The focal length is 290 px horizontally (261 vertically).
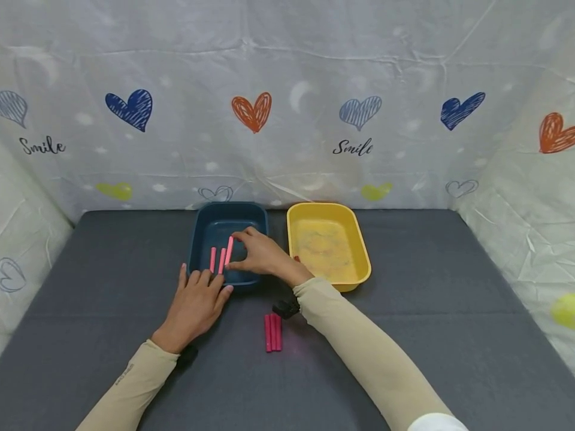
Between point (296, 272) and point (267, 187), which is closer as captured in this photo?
point (296, 272)

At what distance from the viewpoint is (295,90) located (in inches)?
20.39

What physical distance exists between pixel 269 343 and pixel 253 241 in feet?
0.674

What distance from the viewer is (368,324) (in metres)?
0.452

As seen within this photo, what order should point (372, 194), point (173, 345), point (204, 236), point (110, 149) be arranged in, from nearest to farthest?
point (173, 345)
point (110, 149)
point (204, 236)
point (372, 194)

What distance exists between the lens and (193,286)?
52.5 cm

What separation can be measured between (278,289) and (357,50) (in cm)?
50.5

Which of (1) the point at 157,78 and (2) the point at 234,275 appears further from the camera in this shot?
(2) the point at 234,275

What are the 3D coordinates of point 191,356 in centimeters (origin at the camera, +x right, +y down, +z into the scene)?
(-16.7, 27.0, 50.2)

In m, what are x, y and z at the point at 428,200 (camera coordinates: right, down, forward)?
(0.379, -0.046, 0.816)

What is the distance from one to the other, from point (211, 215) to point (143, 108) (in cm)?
31.9

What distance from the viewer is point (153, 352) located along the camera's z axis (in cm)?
42.3

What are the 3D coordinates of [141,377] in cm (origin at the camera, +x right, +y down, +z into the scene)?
(-20.4, 25.1, 40.3)

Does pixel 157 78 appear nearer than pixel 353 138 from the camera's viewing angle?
Yes

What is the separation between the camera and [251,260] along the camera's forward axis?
1.766 feet

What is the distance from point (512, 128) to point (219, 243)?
677mm

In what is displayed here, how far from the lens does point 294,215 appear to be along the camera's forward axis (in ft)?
2.474

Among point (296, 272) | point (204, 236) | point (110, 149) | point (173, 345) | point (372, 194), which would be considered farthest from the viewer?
point (372, 194)

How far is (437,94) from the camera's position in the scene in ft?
1.850

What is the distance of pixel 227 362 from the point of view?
51.3cm

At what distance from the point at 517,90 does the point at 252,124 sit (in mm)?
500

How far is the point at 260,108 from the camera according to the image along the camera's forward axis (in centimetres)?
52.9

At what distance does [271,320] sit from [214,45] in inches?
20.59
